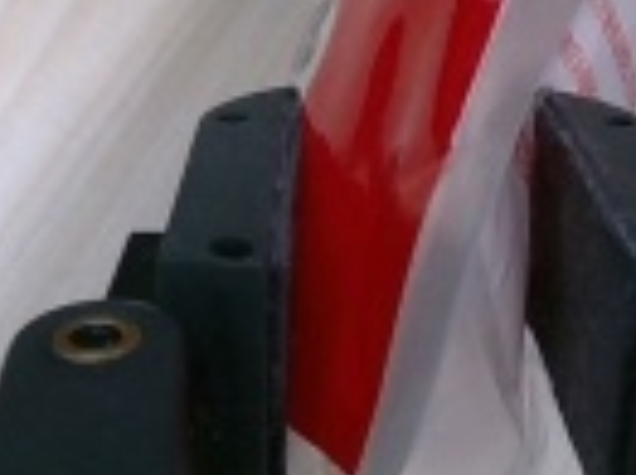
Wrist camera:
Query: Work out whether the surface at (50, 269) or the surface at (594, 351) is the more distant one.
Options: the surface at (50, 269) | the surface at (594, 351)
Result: the surface at (50, 269)
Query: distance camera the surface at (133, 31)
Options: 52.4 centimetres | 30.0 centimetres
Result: 30.0 centimetres
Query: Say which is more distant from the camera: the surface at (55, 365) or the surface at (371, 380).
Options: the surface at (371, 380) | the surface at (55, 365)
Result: the surface at (371, 380)
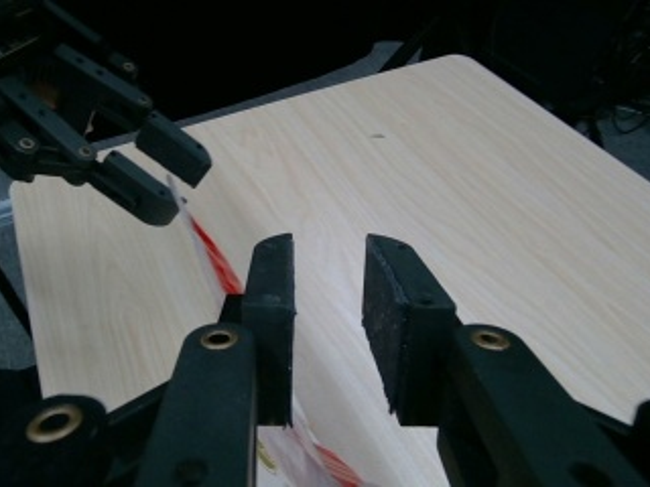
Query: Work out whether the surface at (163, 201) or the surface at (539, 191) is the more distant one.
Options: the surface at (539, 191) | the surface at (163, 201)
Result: the surface at (539, 191)
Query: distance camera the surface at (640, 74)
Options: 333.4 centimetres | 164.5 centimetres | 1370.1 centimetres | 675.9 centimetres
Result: 164.5 centimetres
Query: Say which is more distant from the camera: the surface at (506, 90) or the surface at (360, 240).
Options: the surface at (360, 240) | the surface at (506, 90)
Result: the surface at (506, 90)
